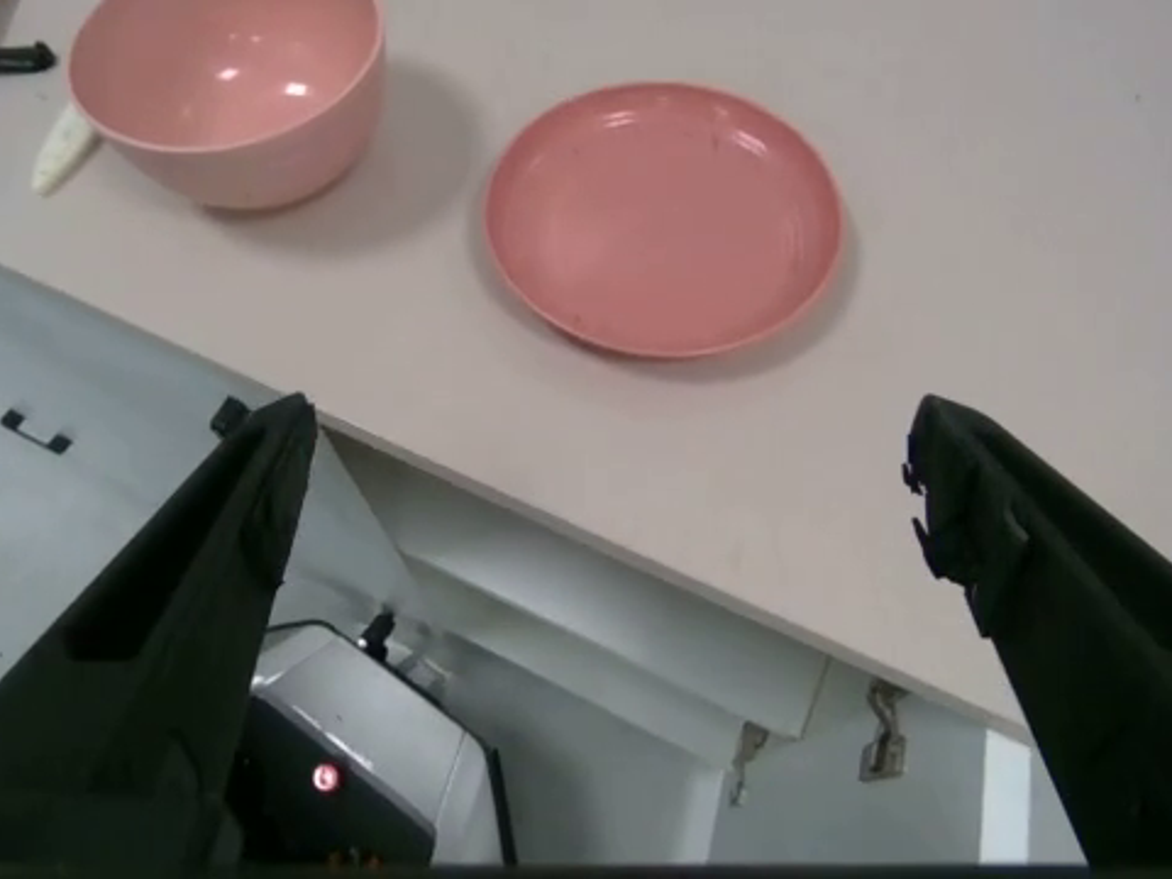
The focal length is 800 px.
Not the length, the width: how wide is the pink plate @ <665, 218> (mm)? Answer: 164
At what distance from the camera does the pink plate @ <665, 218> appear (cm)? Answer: 39.2
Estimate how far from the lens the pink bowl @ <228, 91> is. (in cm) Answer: 41.9
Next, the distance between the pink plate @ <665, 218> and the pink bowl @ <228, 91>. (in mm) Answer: 239
